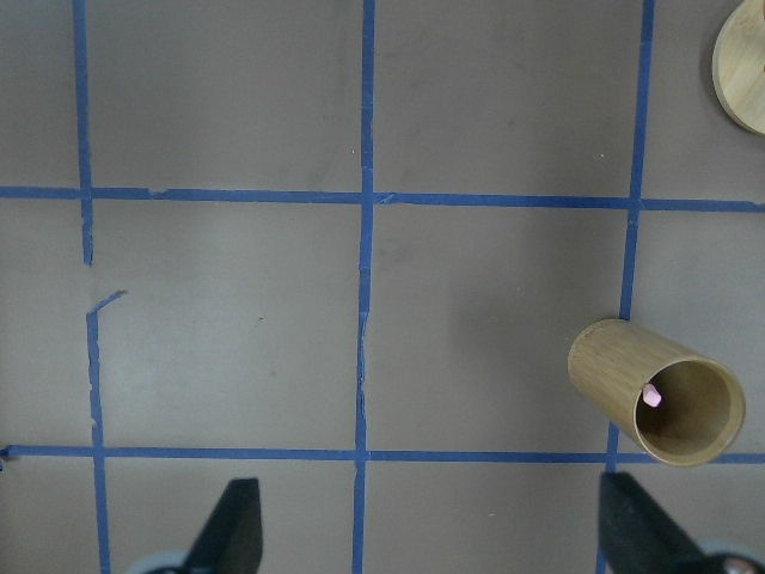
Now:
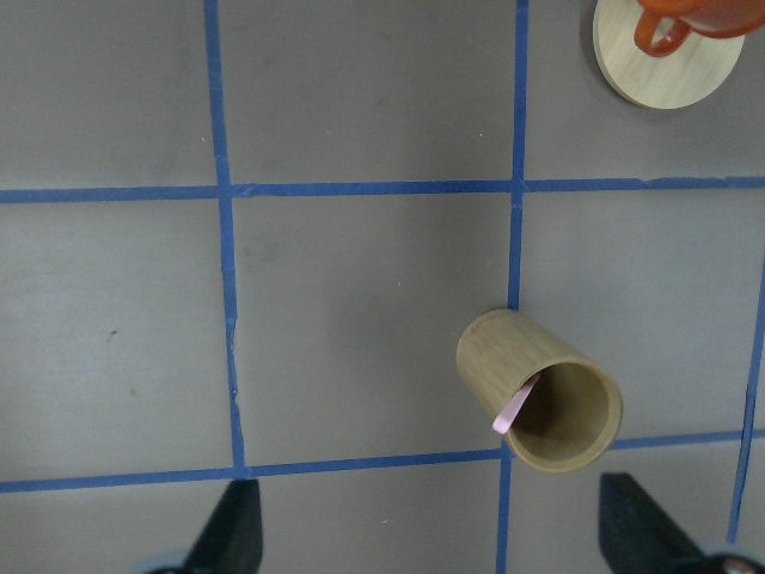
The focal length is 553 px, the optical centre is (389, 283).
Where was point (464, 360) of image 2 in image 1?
[578, 363]
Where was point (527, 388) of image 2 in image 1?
[651, 385]
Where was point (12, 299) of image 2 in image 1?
[179, 284]
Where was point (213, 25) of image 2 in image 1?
[370, 53]
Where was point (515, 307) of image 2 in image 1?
[626, 318]
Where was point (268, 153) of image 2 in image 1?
[408, 165]
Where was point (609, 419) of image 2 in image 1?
[729, 419]
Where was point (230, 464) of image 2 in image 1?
[352, 447]
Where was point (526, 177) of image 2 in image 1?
[643, 196]
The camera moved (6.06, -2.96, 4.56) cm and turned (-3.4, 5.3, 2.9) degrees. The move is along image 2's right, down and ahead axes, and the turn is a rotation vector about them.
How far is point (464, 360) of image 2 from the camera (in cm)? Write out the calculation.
Same point in image 1: (578, 363)
Lens distortion: small
With the camera's turn undone = (578, 363) rotated by (3.4, -5.3, -2.9) degrees = (524, 320)
Parallax in x = 524 − 464 = 60 px
Pixels from centre = 524 − 389 = 135 px
Depth = (focal length × move right − pixels from centre × move ahead) / parallax = (553 × 6.06 − 135 × 4.56) / 60 = (3351.18 − 615.6) / 60 = 2735.58 / 60 = 45.6 cm
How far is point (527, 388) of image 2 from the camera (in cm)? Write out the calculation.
Same point in image 1: (651, 385)
Lens distortion: small
With the camera's turn undone = (651, 385) rotated by (3.4, -5.3, -2.9) degrees = (593, 337)
Parallax in x = 593 − 527 = 66 px
Pixels from centre = 593 − 389 = 204 px
Depth = (focal length × move right − pixels from centre × move ahead) / parallax = (553 × 6.06 − 204 × 4.56) / 66 = (3351.18 − 930.24) / 66 = 2420.94 / 66 = 36.7 cm
